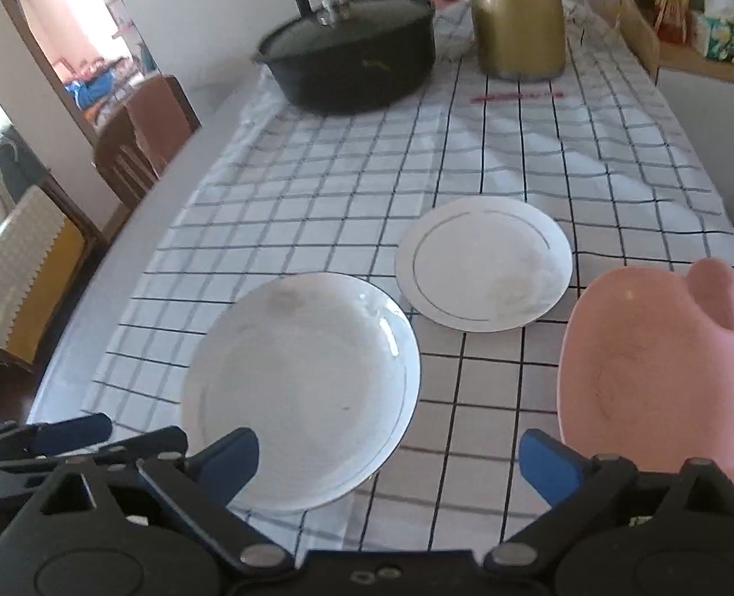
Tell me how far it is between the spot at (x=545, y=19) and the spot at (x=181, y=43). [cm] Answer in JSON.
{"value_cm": 104.7}
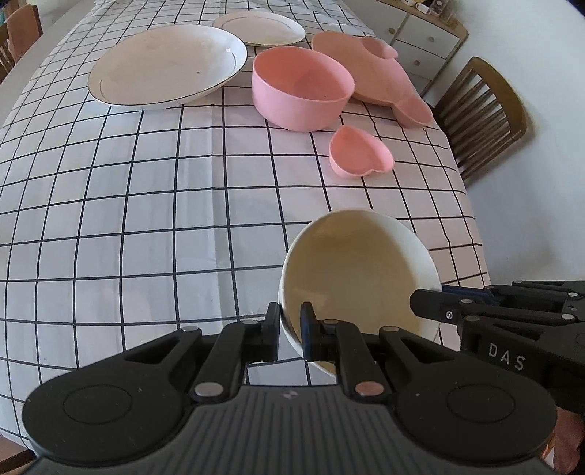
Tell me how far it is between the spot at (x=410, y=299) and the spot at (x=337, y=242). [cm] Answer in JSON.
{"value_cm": 6.5}
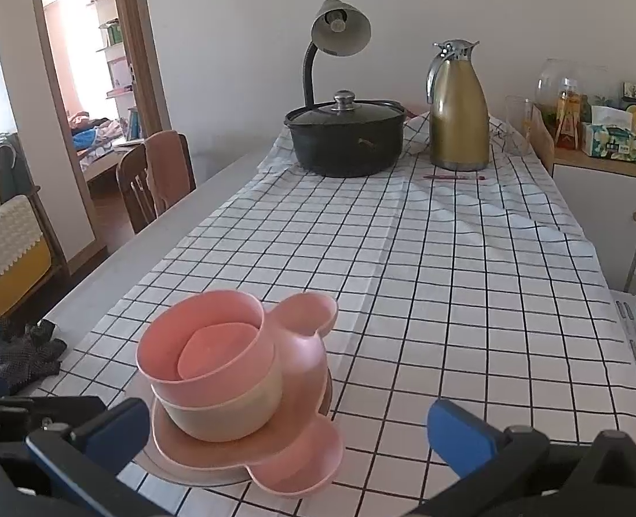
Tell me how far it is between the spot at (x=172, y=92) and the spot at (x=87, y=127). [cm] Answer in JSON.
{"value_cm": 287.9}
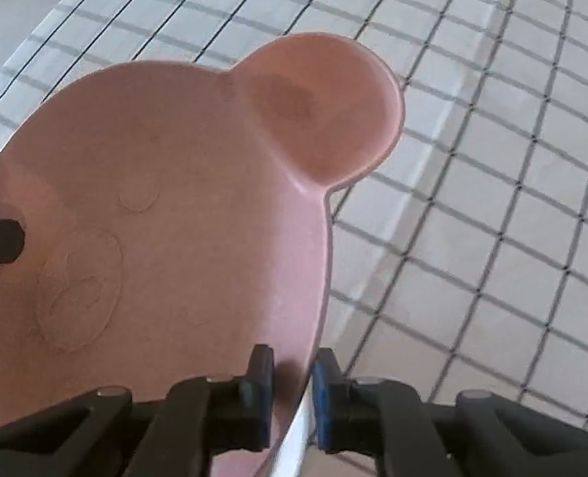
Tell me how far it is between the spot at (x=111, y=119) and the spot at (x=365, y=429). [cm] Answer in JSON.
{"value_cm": 15.1}
